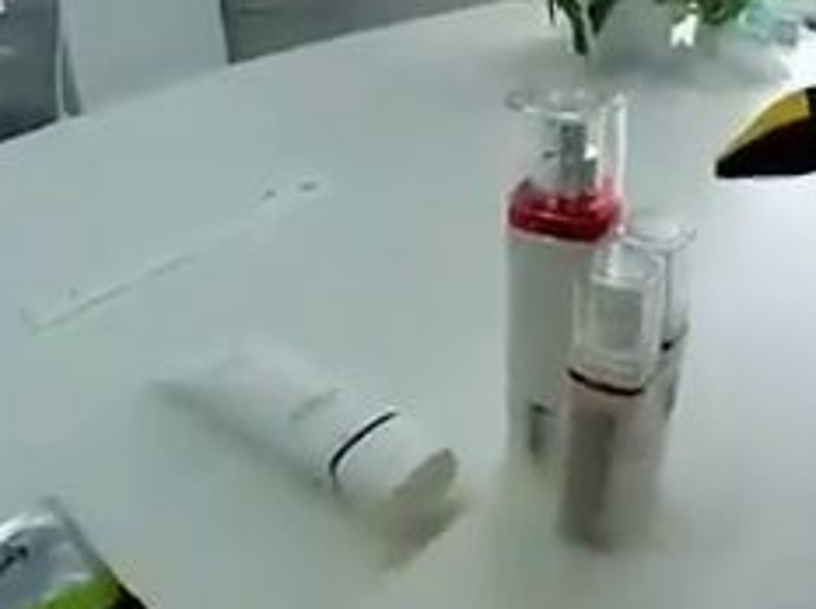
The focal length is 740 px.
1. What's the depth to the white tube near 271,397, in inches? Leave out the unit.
14.1
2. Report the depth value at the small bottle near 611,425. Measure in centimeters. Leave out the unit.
24.0
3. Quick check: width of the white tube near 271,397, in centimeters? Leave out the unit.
4.5
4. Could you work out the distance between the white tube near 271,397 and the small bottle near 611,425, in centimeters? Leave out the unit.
17.1
